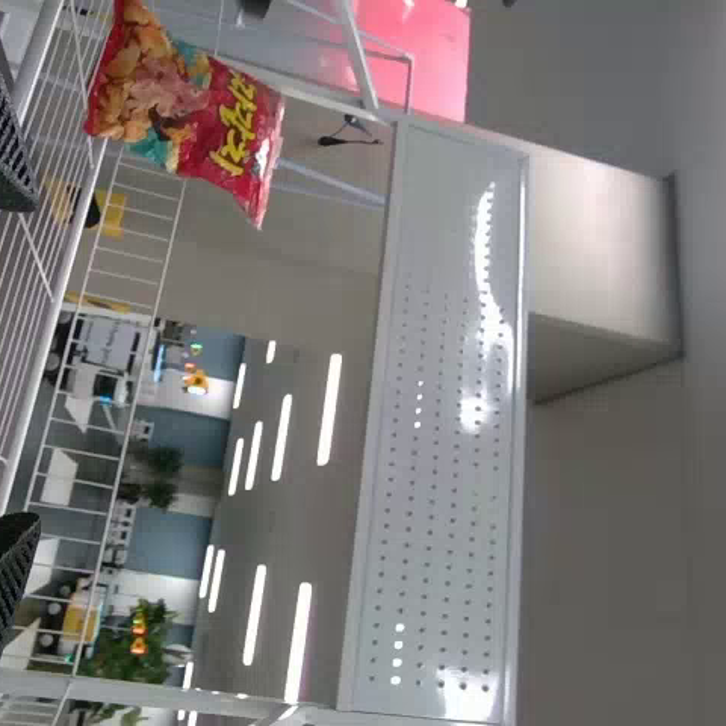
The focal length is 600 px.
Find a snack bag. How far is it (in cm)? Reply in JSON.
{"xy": [186, 112], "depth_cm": 60.4}
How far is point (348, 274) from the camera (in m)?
1.838
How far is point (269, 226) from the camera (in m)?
1.818
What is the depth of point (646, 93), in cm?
247.2
